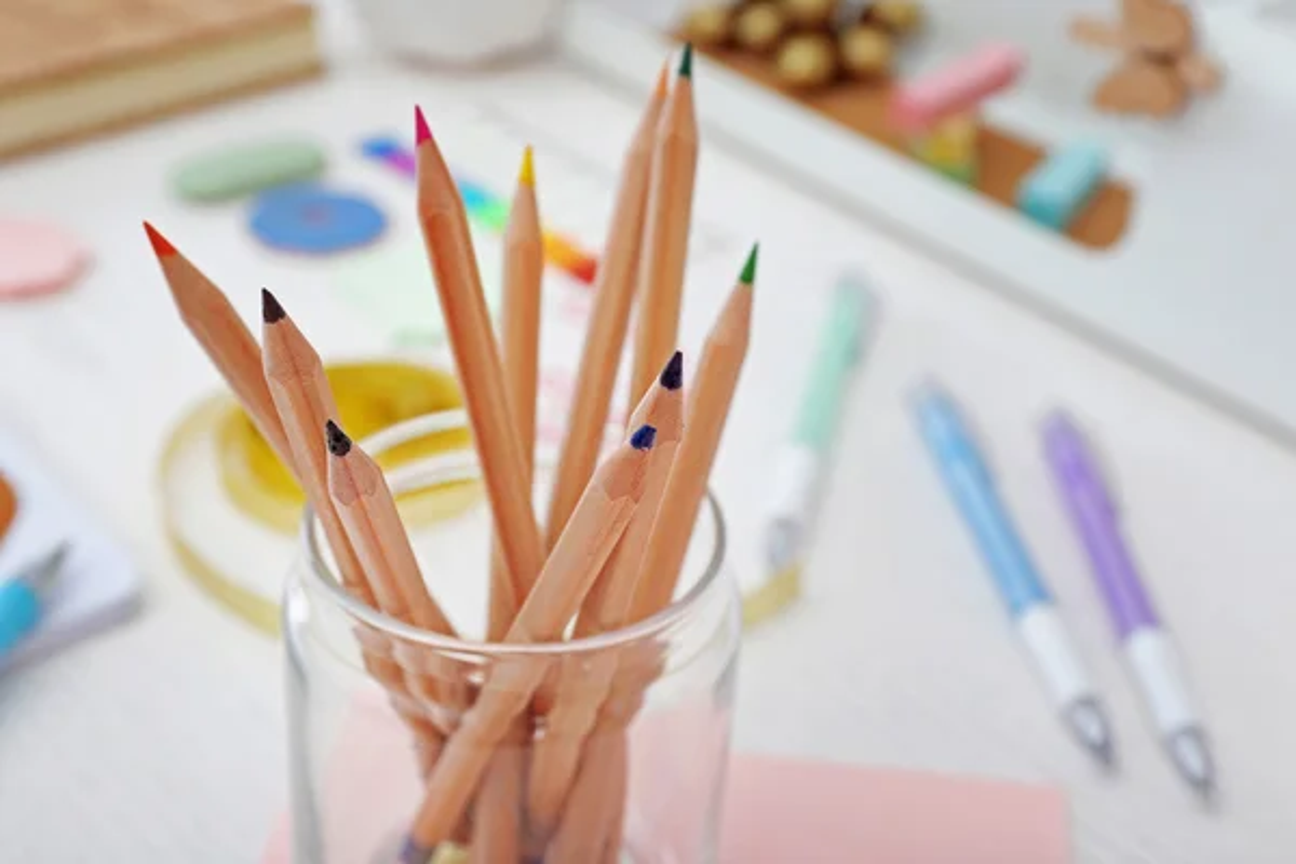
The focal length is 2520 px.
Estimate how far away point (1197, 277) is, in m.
0.85
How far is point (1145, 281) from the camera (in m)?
0.87
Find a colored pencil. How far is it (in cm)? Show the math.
Location: (677, 523)
Opposite edges: (586, 834), (754, 247)
Apparent size = √((754 - 586)² + (834 - 247)²) = 611 px
Physical size ≈ 14.0 cm
Depth = focal length · physical size / apparent size = 2520 · 14.0 / 611 = 57.7 cm
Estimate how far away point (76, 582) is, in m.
0.73
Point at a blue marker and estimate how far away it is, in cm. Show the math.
Location: (1014, 571)
Opposite edges: (923, 389), (1109, 761)
Apparent size = √((1109 - 923)² + (761 - 389)²) = 416 px
Physical size ≈ 12.4 cm
Depth = focal length · physical size / apparent size = 2520 · 12.4 / 416 = 75.1 cm
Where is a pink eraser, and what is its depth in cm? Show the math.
Location: (955, 87)
Opposite edges: (891, 117), (1022, 55)
Apparent size = √((1022 - 891)² + (117 - 55)²) = 145 px
Physical size ≈ 5.6 cm
Depth = focal length · physical size / apparent size = 2520 · 5.6 / 145 = 97.3 cm
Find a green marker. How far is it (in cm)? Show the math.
Location: (817, 424)
Opposite edges: (772, 573), (858, 279)
Apparent size = √((858 - 772)² + (573 - 279)²) = 306 px
Physical size ≈ 9.9 cm
Depth = focal length · physical size / apparent size = 2520 · 9.9 / 306 = 81.5 cm
